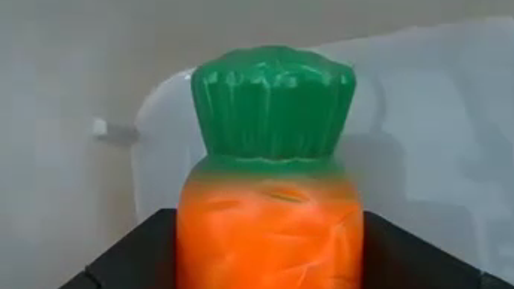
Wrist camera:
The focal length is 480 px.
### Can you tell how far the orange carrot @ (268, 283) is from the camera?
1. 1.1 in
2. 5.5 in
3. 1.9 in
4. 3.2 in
4

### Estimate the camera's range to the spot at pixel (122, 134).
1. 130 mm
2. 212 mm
1

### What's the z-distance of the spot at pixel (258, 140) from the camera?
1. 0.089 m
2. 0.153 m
1

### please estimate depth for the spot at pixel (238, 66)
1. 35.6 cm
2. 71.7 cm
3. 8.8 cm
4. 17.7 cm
3

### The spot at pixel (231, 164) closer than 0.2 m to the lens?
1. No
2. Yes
2

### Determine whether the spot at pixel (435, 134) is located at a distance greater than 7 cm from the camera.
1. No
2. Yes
2

